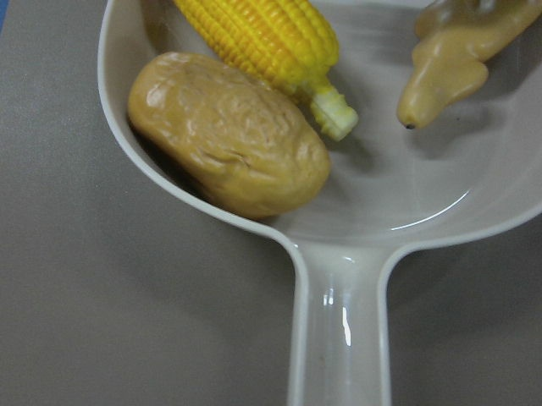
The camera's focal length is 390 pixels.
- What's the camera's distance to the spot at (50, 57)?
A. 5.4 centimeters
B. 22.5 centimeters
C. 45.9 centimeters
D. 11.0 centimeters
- B. 22.5 centimeters
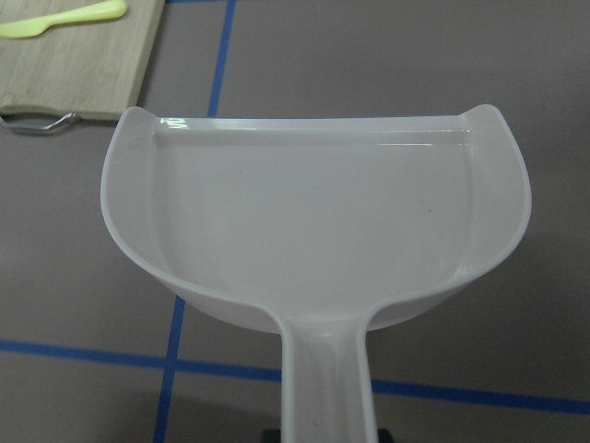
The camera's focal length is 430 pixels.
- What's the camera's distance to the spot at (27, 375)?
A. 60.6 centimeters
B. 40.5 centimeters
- B. 40.5 centimeters
